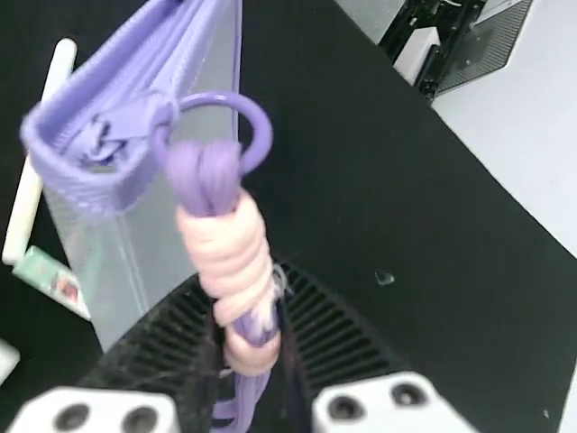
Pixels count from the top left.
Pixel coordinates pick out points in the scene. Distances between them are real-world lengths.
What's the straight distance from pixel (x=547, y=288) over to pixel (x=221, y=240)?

Pixel (x=221, y=240) lies at a distance from pixel (x=547, y=288) of about 48.5 centimeters.

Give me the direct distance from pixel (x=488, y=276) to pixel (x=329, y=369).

The distance of pixel (x=488, y=276) from pixel (x=329, y=369) is about 39.1 centimeters.

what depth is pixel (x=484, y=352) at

From the viewpoint of this photo, pixel (x=484, y=352) is 41.2 centimeters away.

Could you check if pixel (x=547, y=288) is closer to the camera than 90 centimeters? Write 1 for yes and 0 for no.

1

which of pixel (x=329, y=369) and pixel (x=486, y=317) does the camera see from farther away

When pixel (x=329, y=369) and pixel (x=486, y=317) are compared by camera distance, the farther is pixel (x=486, y=317).

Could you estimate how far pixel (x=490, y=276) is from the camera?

Seen from the camera, pixel (x=490, y=276) lies at a depth of 42.6 centimeters.

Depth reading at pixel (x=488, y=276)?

In camera coordinates, pixel (x=488, y=276) has a depth of 42.5 centimeters.

